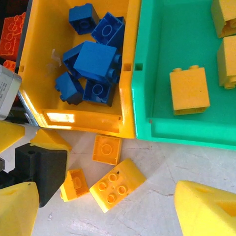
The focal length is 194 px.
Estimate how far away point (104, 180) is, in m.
0.216
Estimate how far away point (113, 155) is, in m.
0.226
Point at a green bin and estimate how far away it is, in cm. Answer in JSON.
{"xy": [193, 135], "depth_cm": 17.4}
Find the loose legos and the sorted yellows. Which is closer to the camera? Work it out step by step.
Loose legos: at (117, 184), depth ≈ 20.9 cm
Sorted yellows: at (189, 91), depth ≈ 18.1 cm
Comparison: 18.1 < 20.9
Answer: sorted yellows
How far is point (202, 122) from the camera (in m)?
0.166
